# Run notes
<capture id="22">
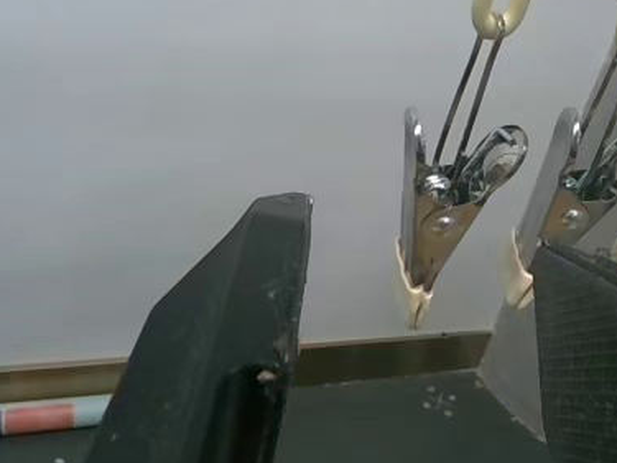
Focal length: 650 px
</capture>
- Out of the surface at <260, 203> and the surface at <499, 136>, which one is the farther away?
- The surface at <499, 136>
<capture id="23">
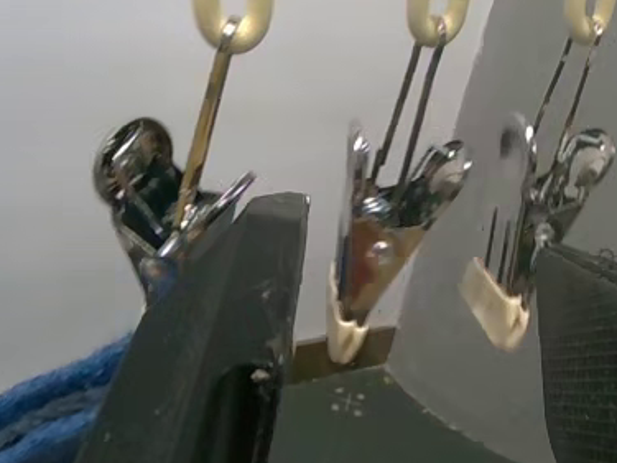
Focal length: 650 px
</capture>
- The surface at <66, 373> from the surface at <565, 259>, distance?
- 88 mm
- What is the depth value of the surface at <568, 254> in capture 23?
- 95 mm
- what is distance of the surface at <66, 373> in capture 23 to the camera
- 119 mm
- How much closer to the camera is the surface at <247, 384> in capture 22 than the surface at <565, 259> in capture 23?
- 31 mm
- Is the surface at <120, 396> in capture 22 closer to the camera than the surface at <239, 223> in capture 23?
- Yes
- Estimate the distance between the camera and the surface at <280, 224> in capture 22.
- 83 mm
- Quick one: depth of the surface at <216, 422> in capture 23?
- 66 mm
